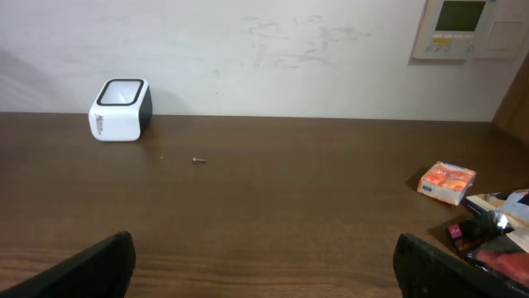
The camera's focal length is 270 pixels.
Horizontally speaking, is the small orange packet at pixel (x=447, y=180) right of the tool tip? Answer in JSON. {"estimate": true}
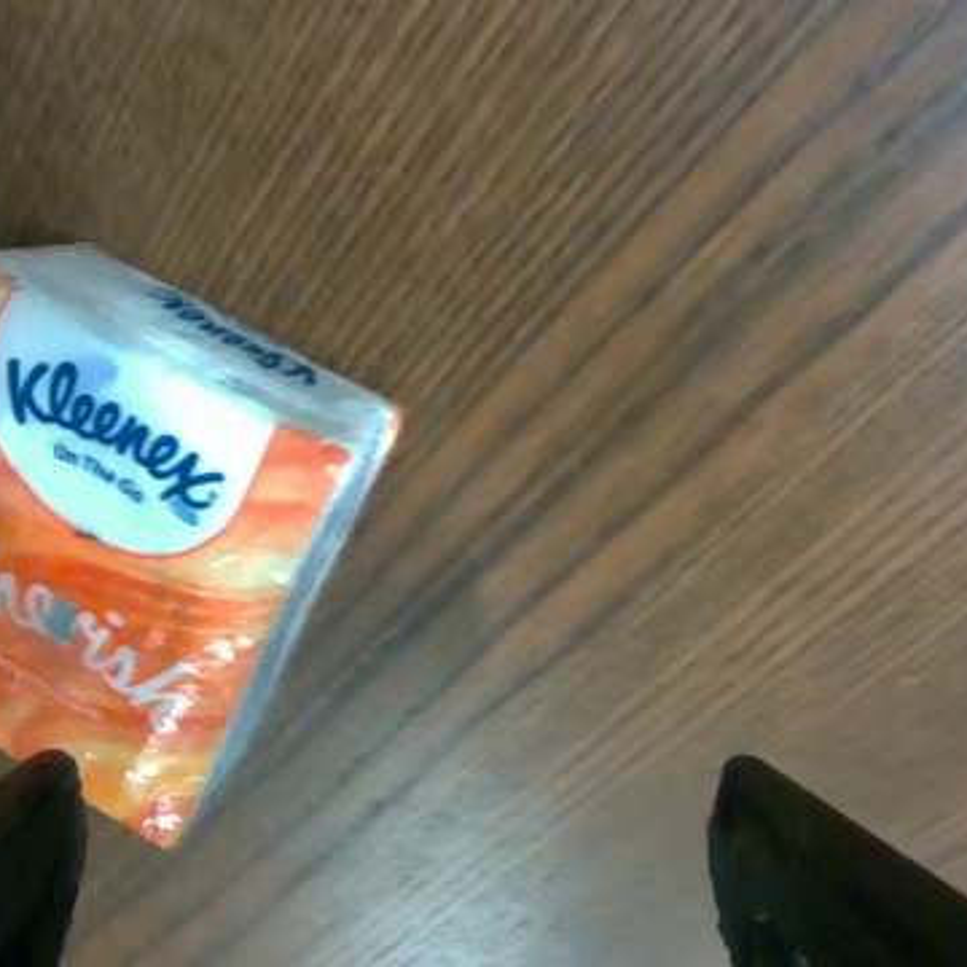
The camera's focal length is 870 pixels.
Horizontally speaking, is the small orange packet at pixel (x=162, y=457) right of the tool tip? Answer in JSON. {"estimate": false}
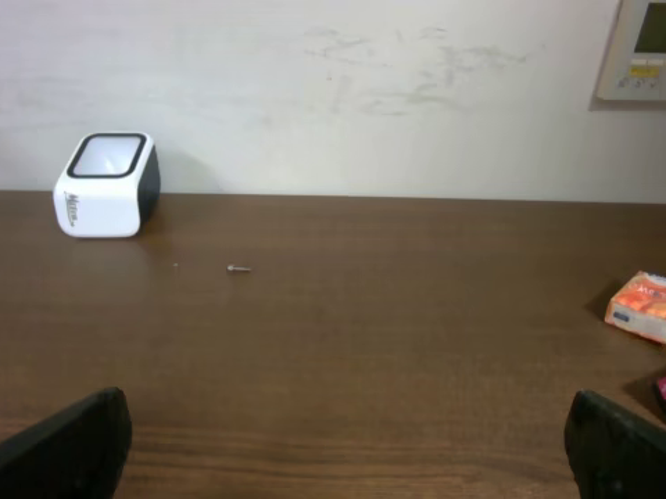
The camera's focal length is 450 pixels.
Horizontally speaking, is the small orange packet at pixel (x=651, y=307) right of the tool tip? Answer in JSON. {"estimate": true}
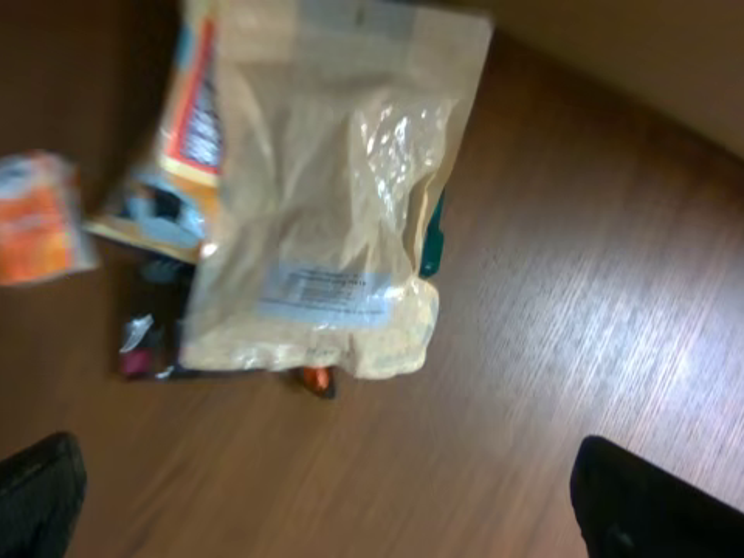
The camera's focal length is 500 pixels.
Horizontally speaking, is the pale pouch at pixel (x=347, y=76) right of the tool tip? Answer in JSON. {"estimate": true}
